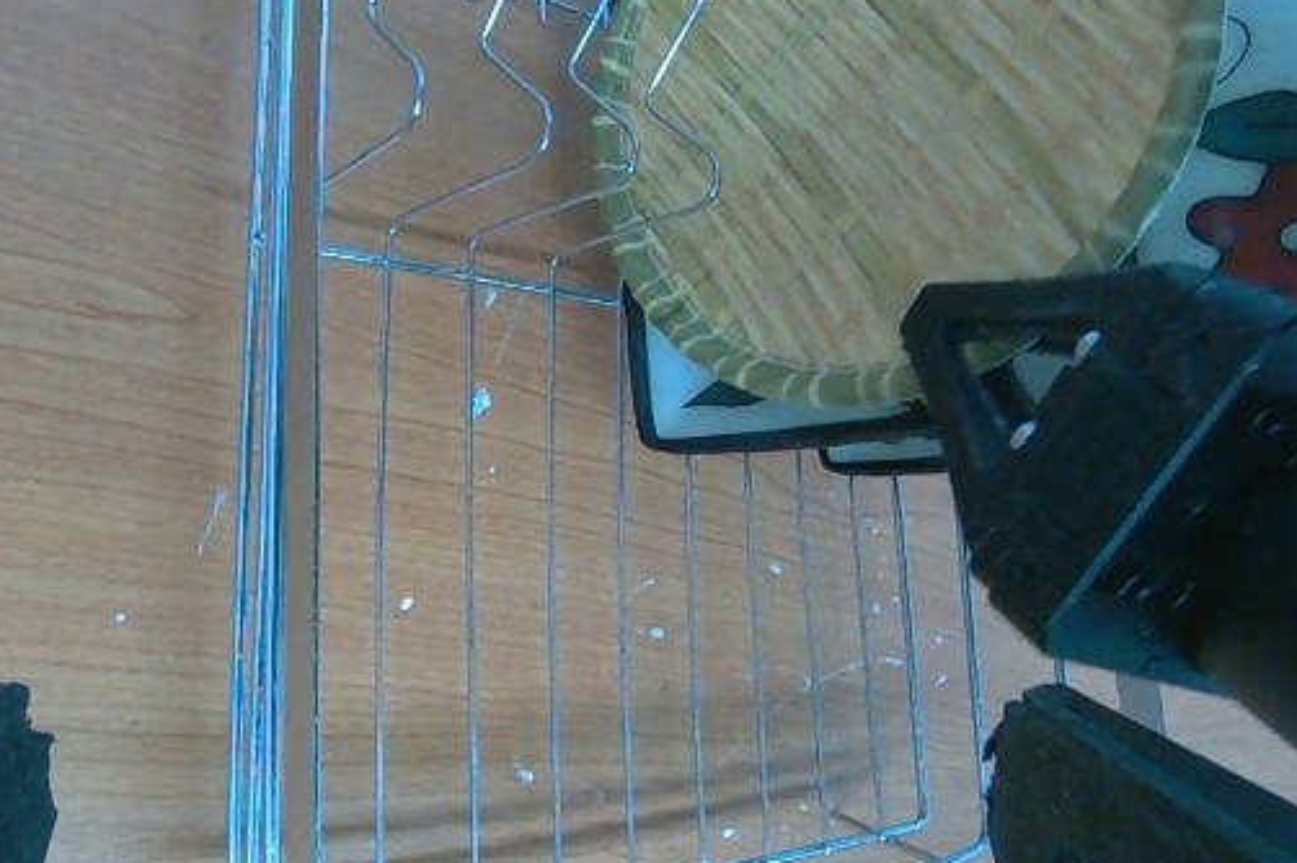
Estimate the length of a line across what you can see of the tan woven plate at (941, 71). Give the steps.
True size: about 17.7 cm
Opposite edges: (603, 82), (1210, 82)
Apparent size = 1210 - 603 = 607 px
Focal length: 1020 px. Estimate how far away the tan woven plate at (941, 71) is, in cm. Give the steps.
Depth = focal length * true size / apparent size = 1020 * 17.7 / 607 = 29.7 cm
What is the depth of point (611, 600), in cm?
36.0
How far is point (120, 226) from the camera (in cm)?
28.8
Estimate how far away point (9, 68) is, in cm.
27.8
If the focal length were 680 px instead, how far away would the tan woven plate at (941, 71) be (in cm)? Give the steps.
Depth = focal length * true size / apparent size = 680 * 17.7 / 607 = 19.8 cm
